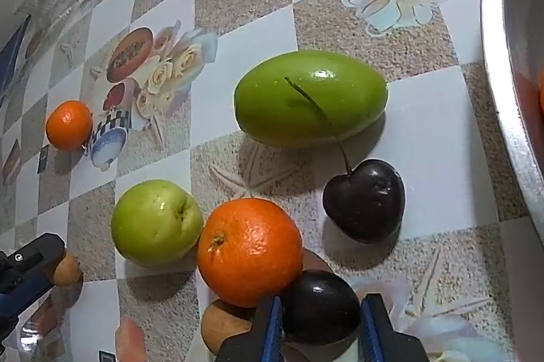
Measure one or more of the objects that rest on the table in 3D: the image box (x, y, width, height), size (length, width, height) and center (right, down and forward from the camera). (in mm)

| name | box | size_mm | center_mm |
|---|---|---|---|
| green mango | [234, 51, 153, 97] | [51, 30, 33] | [16, -27, 133] |

